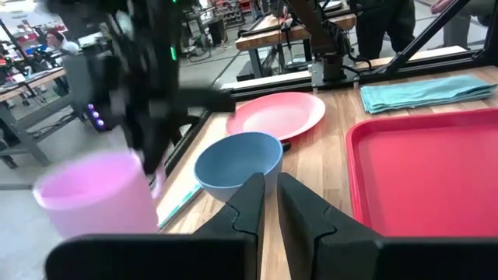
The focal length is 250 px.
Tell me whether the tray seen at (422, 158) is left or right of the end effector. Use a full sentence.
From the hand's current position, the tray seen at (422, 158) is to the right.
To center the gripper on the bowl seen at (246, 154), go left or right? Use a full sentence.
Relative to my fingers, the bowl seen at (246, 154) is on my left.
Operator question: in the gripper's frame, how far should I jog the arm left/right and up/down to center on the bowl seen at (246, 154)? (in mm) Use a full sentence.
Aligning the claw with the bowl seen at (246, 154) in gripper coordinates takes 20 mm left and 131 mm down.
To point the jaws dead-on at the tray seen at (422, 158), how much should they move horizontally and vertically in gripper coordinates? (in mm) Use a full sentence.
The alignment correction needed for the tray seen at (422, 158) in the gripper's frame is 268 mm right and 107 mm down.
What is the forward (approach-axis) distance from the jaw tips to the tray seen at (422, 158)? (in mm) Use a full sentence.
In the pointing direction, the distance still to close between the jaws and the tray seen at (422, 158) is 276 mm.
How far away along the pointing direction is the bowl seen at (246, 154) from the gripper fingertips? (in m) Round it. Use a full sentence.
The fingertips would come level with the bowl seen at (246, 154) after a forward move of 0.35 m.
